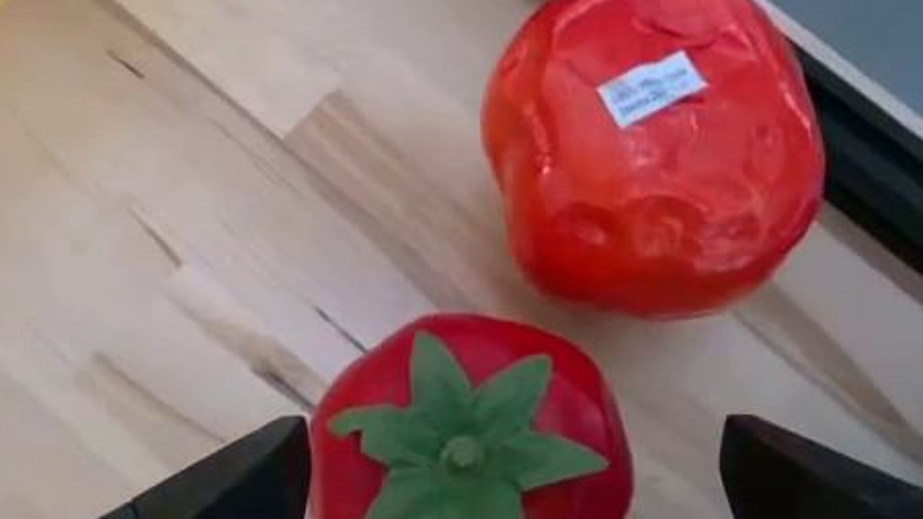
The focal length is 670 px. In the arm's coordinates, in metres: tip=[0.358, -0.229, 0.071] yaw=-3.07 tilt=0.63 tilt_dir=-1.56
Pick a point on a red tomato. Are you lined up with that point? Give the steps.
Red tomato: pixel (470, 476)
Spot straight below the gripper: (515, 451)
Gap right in the picture ≈ -0.008 m
Gap up in the picture ≈ -0.004 m
Picture right, in the arm's axes = (cos(yaw), sin(yaw)) = (cos(-3.07), sin(-3.07)) = (-0.997, -0.072)
Picture up, in the arm's axes = (-sin(yaw), cos(yaw)) = (0.072, -0.997)
Move = gap right × picture right + gap up × picture up = -0.008 × (-0.997, -0.072) + (-0.004) × (0.072, -0.997) = (0.008, 0.005) m
New position = tip + move = (0.358, -0.229) + (0.008, 0.005) = (0.366, -0.224) m
Distance to move = √(0.008² + 0.005²) = 0.009 m
Lined up (within 0.02 m)? 0.009 < 0.02, so yes
